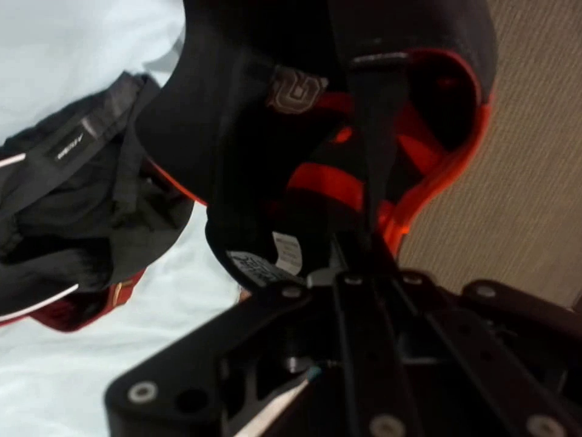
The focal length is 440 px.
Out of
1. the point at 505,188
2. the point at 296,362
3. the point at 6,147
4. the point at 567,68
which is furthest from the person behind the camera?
the point at 505,188

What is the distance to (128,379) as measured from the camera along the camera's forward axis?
0.289 feet

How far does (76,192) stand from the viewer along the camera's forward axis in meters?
0.40

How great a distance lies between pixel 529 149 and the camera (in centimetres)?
183.3

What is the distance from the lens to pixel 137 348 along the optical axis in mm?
571

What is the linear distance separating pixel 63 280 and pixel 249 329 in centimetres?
36.8

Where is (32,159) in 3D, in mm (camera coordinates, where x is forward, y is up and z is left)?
(374, 50, 221)

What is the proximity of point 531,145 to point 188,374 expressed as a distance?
2.02 m

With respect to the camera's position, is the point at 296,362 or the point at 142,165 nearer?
the point at 296,362

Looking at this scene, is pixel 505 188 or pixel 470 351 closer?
pixel 470 351

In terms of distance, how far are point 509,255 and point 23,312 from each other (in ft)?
6.94

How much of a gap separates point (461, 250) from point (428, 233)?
23.0cm

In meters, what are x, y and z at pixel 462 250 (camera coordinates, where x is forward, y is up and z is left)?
(1.935, -0.137, -0.737)

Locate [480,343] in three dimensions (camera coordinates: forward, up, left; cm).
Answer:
(9.4, -2.6, -4.0)

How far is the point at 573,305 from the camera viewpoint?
257.3 centimetres

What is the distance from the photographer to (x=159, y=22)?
0.39 m

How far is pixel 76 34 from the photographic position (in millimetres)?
373

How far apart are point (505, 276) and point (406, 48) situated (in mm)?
2263

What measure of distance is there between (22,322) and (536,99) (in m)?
1.83

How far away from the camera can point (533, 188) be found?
6.445 ft

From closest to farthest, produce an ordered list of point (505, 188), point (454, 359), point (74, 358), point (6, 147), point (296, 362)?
1. point (454, 359)
2. point (296, 362)
3. point (6, 147)
4. point (74, 358)
5. point (505, 188)

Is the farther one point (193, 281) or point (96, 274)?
point (193, 281)

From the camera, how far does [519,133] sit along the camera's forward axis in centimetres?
176.8
